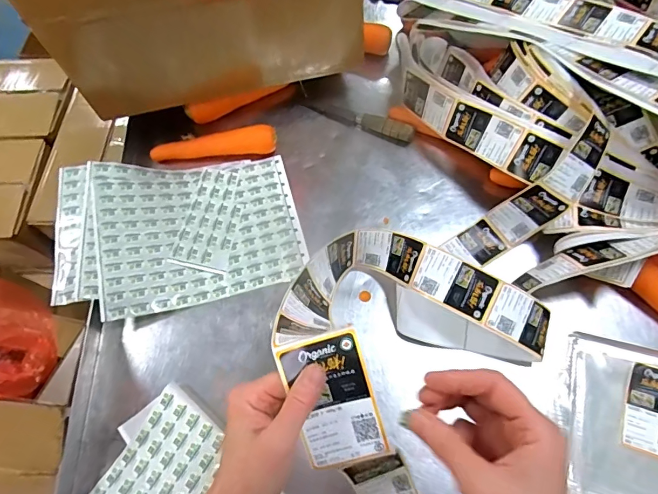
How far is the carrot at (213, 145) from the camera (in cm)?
68.4
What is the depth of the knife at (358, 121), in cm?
69.7
